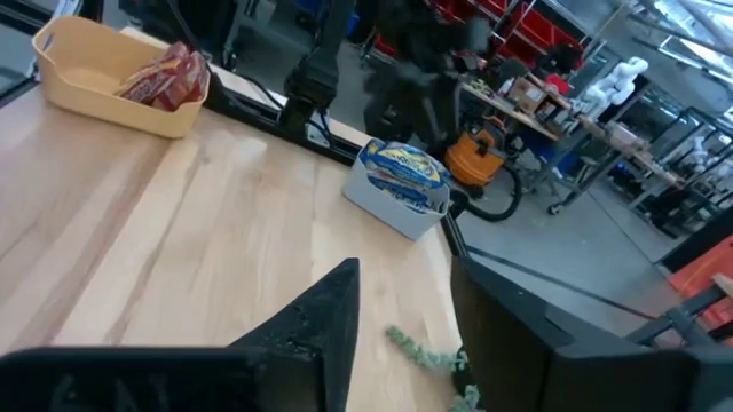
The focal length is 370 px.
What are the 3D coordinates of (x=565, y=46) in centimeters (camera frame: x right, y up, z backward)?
(221.1, 182.0, -411.4)

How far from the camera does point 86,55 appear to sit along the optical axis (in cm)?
54.9

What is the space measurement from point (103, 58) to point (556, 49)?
470.0cm

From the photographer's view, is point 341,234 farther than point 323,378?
Yes

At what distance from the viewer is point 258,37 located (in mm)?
3204

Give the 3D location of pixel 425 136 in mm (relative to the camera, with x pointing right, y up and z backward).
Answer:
(69, 86, -442)

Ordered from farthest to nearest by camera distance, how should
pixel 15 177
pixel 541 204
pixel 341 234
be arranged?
pixel 541 204 → pixel 341 234 → pixel 15 177

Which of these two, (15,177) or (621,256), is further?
(621,256)

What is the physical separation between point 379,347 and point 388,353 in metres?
0.015

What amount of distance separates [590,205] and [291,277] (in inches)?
213.10

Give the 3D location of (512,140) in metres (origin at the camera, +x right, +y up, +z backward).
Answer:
(1.526, 0.723, -3.898)

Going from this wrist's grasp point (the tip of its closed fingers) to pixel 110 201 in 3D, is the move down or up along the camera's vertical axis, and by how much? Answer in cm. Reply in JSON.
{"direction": "up", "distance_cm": 2.6}

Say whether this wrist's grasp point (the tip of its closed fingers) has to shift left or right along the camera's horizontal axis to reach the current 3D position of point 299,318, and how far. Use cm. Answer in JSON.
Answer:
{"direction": "left", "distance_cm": 2.3}

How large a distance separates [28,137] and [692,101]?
6.024 meters

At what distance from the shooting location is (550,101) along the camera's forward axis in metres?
3.727

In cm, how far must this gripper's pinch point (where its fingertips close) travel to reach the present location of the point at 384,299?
45.7

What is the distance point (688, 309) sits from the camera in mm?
2154

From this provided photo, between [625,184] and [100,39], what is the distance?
6.018 metres

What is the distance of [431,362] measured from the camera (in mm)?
483

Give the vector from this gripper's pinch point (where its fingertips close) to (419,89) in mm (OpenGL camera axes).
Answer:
(46, 148, -295)

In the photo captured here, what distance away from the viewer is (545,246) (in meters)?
3.211

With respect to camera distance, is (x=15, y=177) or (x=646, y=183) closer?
(x=15, y=177)

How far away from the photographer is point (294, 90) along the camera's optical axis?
672 mm

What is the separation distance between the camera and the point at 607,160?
3.642 meters

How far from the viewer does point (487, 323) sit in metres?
0.080

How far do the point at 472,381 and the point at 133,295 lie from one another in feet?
1.296

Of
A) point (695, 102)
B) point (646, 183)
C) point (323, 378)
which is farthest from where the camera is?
point (646, 183)
